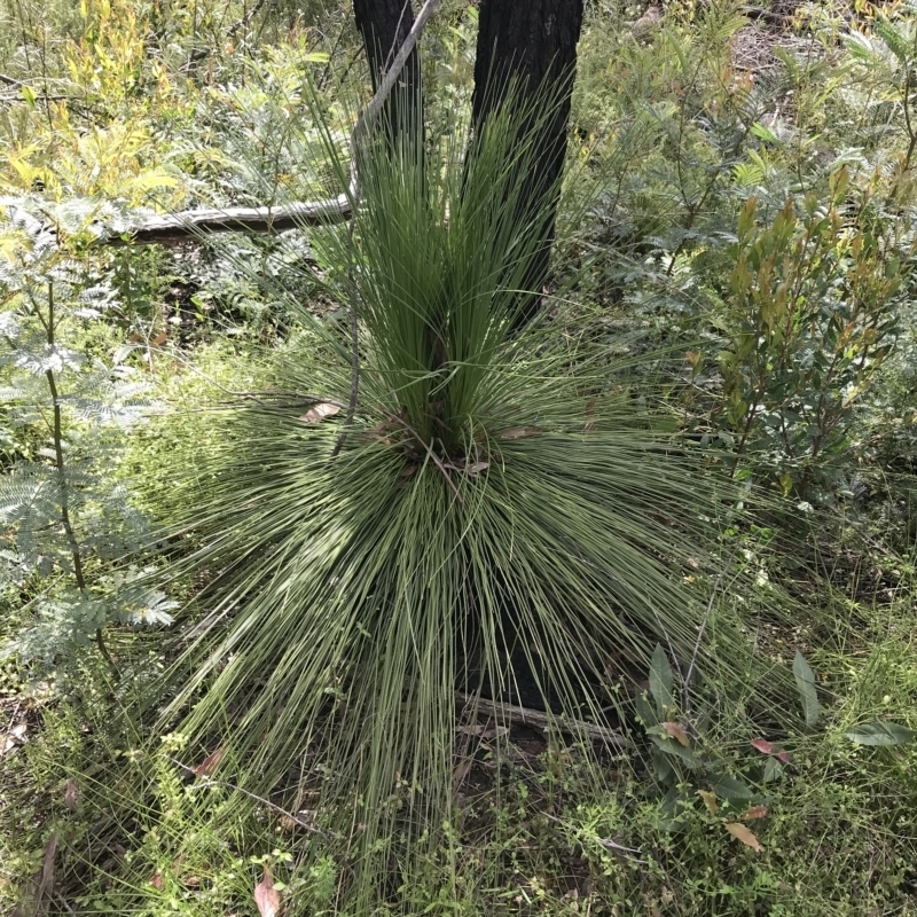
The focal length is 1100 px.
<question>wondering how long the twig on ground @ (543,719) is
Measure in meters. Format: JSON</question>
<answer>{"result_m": 0.38}</answer>
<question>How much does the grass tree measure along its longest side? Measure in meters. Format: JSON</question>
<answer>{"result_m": 1.84}</answer>
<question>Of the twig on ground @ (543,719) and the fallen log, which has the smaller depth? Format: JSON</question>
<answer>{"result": "twig on ground"}</answer>
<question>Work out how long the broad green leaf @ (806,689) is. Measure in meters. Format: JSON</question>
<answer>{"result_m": 0.16}</answer>
